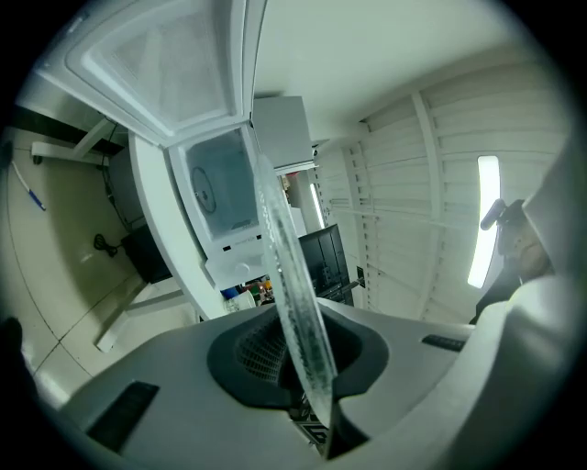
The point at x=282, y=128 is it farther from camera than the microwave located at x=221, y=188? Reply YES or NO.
YES.
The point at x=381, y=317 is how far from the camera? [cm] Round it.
~7 centimetres.
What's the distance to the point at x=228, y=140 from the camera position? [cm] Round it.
~38 centimetres.
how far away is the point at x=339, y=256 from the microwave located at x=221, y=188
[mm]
~1277 millimetres.
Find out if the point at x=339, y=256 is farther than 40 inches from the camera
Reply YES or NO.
YES.
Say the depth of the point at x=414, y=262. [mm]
~1896 millimetres.
